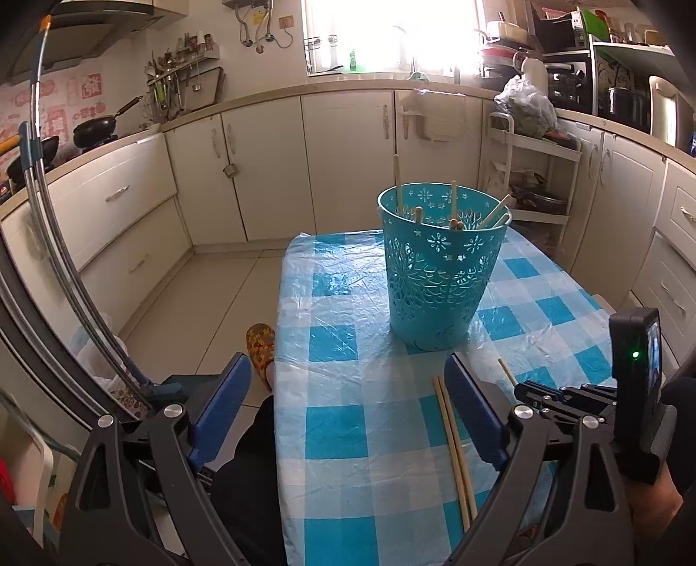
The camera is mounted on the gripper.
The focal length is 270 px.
The additional distance from the camera to the slipper @ [261, 344], beyond the surface at [130, 391], is 296 millimeters.
Seen from the camera, the surface at [417, 364] lies at a depth of 276 millimeters.
The distance between the lens and the surface at [385, 445] is 205 millimeters.
The vector from the surface at [417, 364] to the slipper @ [261, 344] has a length of 539 millimeters.
The surface at [401, 463] appears at a camera distance of 188 millimeters.
